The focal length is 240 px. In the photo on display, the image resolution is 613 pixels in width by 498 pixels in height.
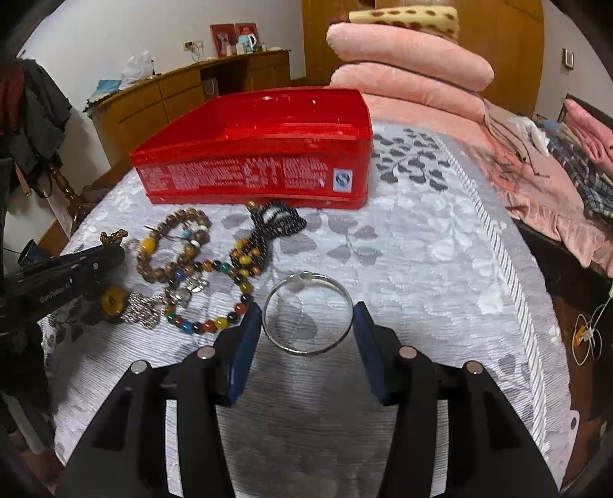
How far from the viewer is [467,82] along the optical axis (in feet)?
1.755

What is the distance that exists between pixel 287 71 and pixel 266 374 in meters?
2.995

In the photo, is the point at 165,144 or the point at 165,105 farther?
the point at 165,105

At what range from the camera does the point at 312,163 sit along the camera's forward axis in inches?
6.82

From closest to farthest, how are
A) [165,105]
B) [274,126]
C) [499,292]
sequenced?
[499,292], [274,126], [165,105]

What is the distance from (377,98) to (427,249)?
79.1 cm

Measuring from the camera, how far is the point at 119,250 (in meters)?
0.160

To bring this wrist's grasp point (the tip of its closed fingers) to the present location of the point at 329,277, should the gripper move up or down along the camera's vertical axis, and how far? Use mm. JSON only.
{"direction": "up", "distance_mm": 19}

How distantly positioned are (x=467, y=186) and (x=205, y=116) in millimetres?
394

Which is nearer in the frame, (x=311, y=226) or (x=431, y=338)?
(x=431, y=338)

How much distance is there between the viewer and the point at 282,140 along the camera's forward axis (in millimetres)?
161

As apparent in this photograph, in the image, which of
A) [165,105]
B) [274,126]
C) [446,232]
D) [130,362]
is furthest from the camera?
[165,105]

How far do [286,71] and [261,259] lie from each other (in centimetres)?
289.7

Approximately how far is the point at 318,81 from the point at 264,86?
1.759m

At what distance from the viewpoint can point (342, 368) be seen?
0.386ft

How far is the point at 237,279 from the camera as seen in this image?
0.154 meters

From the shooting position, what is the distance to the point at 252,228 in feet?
0.637

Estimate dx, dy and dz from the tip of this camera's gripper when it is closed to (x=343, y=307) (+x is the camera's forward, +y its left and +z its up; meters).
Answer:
(0.014, -0.021, 0.002)

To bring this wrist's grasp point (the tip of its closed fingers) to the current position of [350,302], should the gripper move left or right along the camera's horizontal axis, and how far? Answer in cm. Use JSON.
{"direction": "right", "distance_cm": 2.6}

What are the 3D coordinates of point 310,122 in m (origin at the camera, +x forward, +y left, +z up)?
(0.348, -0.004, 0.214)

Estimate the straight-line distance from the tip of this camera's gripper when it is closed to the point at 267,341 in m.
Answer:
0.029

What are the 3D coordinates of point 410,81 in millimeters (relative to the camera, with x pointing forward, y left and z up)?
(629, -374, 617)

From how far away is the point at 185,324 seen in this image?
0.131 meters

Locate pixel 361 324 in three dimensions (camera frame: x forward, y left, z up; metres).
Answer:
(0.105, -0.025, -0.034)

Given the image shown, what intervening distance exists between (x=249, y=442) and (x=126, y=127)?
1660 millimetres

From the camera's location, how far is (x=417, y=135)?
0.329m
